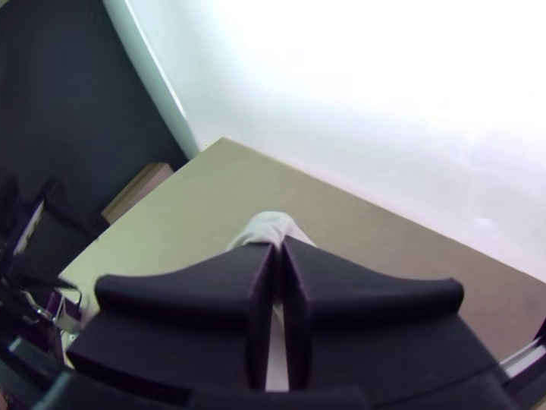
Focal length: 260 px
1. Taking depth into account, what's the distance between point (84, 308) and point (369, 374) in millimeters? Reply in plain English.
Somewhere around 716 millimeters.
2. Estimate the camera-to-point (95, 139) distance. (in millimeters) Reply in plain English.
That's 1305 millimeters.
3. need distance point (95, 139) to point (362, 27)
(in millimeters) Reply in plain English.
Around 1611 millimeters.
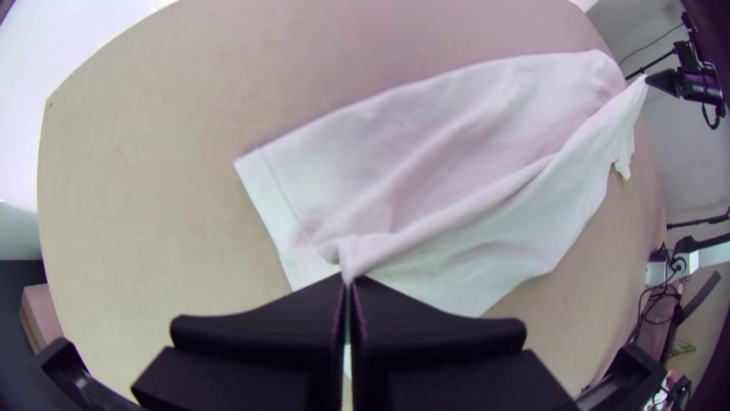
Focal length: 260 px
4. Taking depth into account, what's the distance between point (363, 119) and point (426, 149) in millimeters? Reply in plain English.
Somewhere around 54 millimeters.
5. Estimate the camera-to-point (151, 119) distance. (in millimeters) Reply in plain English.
That's 176 millimeters.
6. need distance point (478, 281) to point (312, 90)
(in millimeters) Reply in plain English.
Around 210 millimeters.
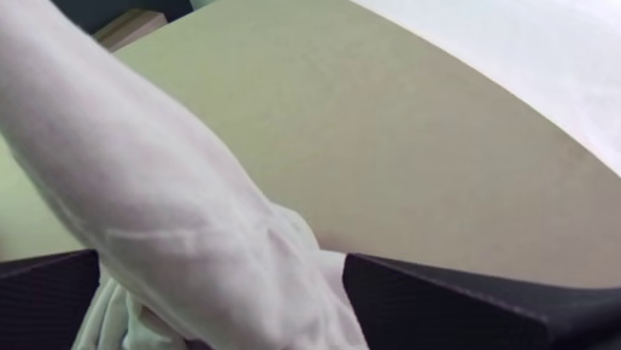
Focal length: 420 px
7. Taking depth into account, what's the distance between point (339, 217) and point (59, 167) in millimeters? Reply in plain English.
Somewhere around 276 millimeters.
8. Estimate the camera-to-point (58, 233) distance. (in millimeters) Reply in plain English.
That's 383 millimeters.
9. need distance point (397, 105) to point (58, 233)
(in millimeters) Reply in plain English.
Around 389 millimeters.
